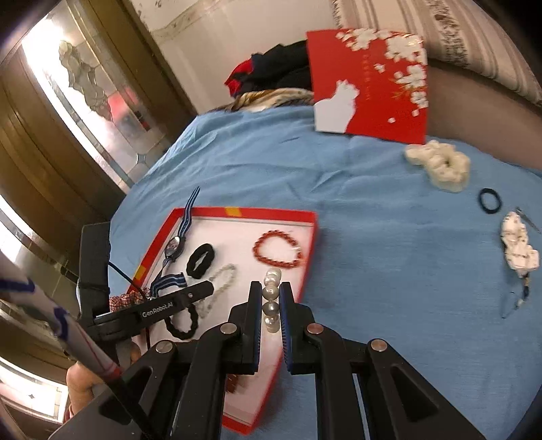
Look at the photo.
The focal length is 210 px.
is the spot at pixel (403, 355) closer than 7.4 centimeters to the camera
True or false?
False
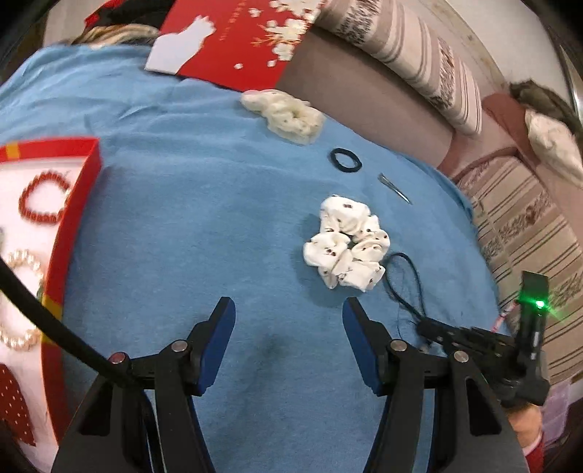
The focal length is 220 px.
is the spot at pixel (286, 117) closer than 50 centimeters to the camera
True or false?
True
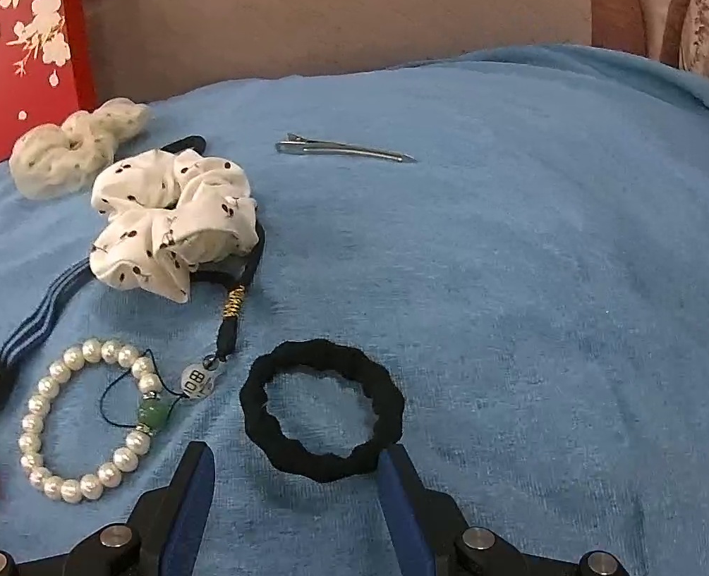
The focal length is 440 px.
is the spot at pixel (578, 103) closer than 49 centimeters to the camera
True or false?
True
